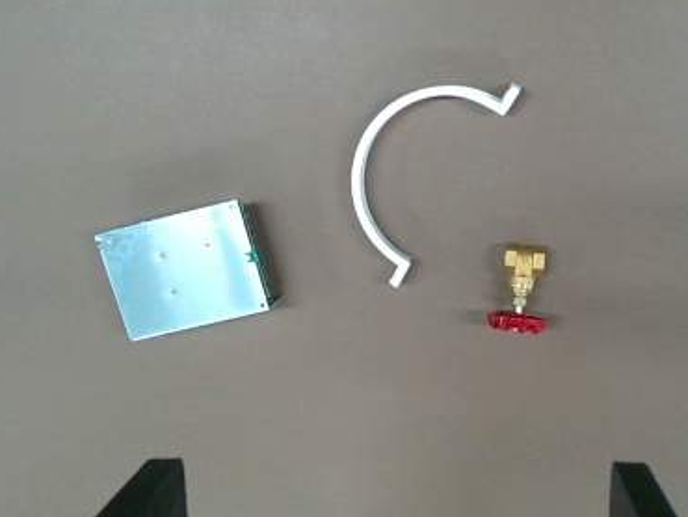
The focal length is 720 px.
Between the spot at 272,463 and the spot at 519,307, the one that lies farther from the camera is the spot at 272,463.
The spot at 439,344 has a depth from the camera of 25.7 inches.
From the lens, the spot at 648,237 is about 23.5 inches away.
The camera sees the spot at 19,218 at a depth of 27.3 inches.
